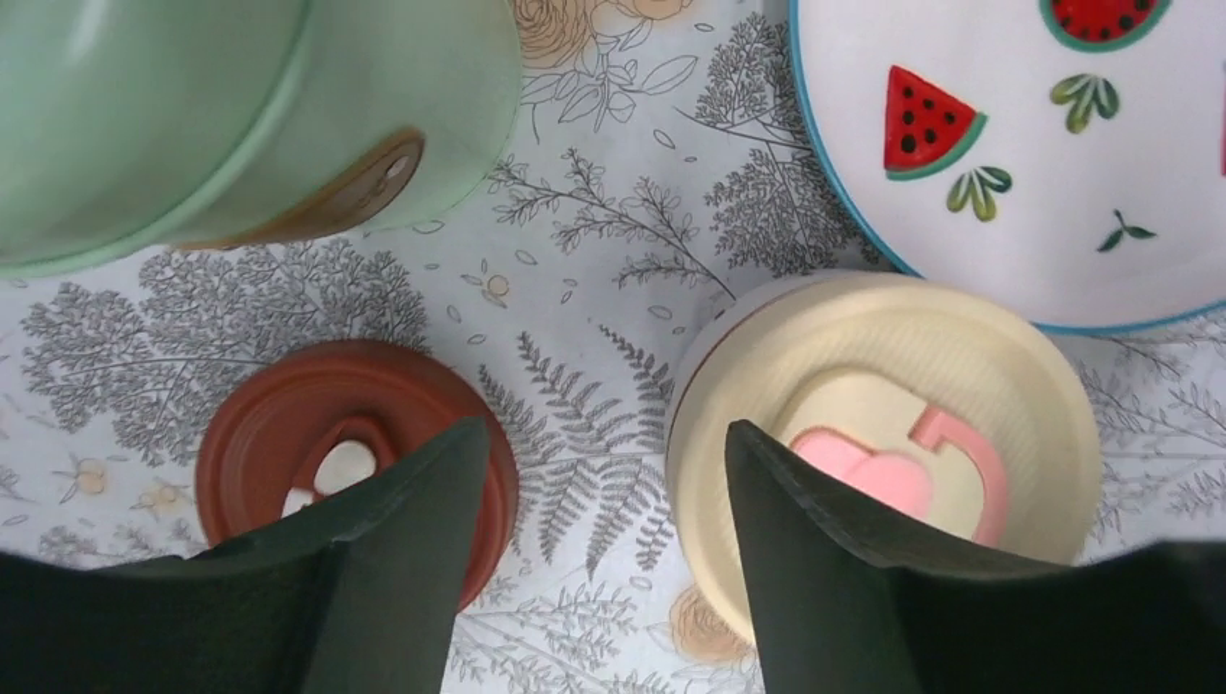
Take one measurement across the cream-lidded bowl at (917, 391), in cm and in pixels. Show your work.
True span ≈ 11.3 cm
Edge pixels: (668, 485), (1080, 383)
Span in pixels = √((1080 - 668)² + (485 - 383)²) = 424 px
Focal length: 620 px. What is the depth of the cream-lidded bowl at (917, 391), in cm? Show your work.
Distance from the camera = focal length · true span / span in pixels = 620 · 11.3 / 424 = 16.5 cm
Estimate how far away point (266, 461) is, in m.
0.220
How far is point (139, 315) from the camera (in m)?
0.226
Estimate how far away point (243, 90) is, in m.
0.072
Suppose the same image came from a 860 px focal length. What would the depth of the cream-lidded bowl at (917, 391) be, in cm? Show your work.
Distance from the camera = focal length · true span / span in pixels = 860 · 11.3 / 424 = 22.9 cm
